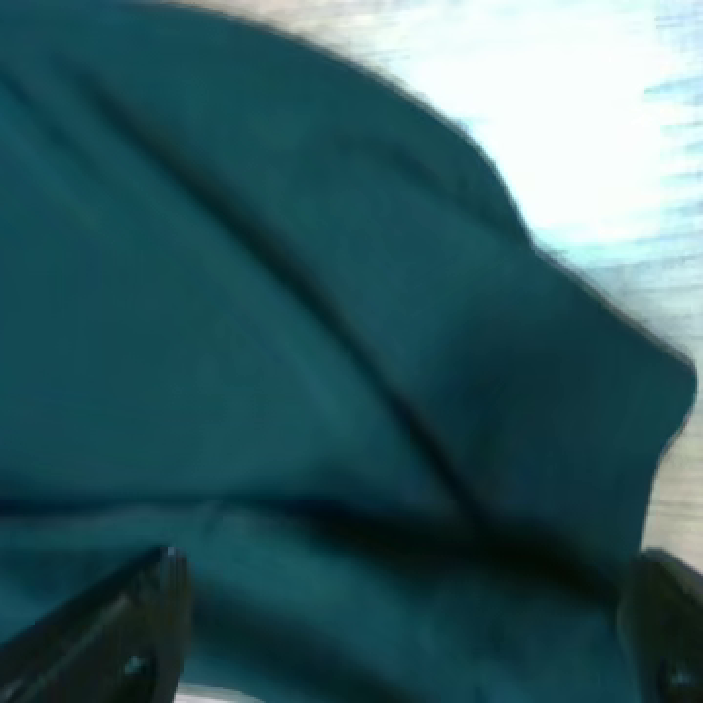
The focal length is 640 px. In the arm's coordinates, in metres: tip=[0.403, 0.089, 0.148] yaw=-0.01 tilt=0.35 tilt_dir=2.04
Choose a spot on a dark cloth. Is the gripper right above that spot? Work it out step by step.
Dark cloth: at (186, 321)
Spot straight below the gripper: (472, 391)
Offset right in the picture ≈ -0.119 m
Offset up in the picture ≈ 0.025 m
Picture right, in the arm's axes = (cos(yaw), sin(yaw)) = (cos(-0.01), sin(-0.01)) = (1.000, -0.010)
Picture up, in the arm's axes = (-sin(yaw), cos(yaw)) = (0.010, 1.000)
Move = offset right × picture right + offset up × picture up = -0.119 × (1.000, -0.010) + 0.025 × (0.010, 1.000) = (-0.119, 0.026) m
Goal = tip + move = (0.403, 0.089) + (-0.119, 0.026) = (0.284, 0.115) m
Length of the move = √((-0.119)² + 0.026²) = 0.122 m
Lined up (within 0.02 m)? 0.122 ≥ 0.02, so no
